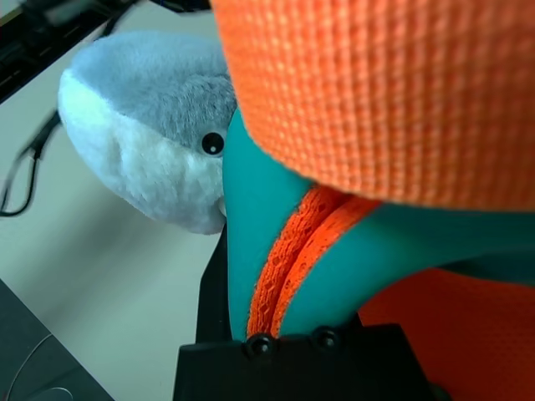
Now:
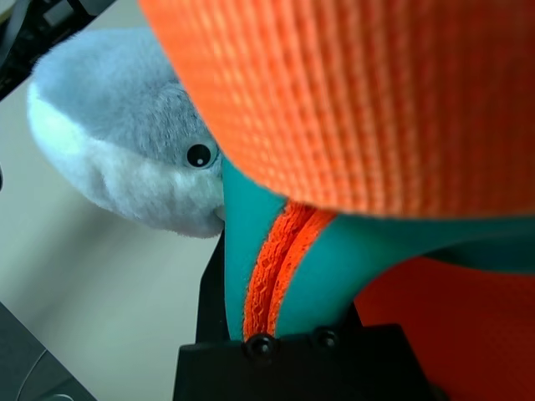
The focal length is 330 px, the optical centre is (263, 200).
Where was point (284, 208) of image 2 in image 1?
moved
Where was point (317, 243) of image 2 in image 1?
moved
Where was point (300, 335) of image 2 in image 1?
on the gripper
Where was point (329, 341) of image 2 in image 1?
on the gripper
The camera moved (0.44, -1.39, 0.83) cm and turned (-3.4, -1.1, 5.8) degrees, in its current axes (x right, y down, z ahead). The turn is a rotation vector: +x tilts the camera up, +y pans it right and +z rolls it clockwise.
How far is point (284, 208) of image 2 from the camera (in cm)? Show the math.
Same point in image 1: it moved, so can't triangulate
Depth by eye ≈ 6.4 cm
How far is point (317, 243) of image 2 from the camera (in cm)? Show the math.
Same point in image 1: it moved, so can't triangulate
Depth by eye ≈ 6.4 cm
